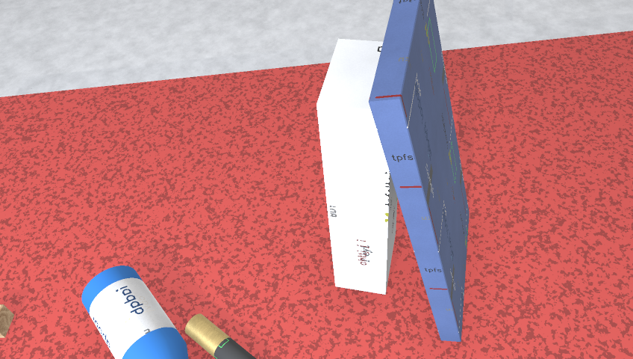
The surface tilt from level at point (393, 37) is 13 deg.
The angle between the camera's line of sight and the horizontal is 49 deg.
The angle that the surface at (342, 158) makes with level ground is 90 deg.
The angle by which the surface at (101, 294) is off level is 17 deg.
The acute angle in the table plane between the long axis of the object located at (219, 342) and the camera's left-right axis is 39 deg.
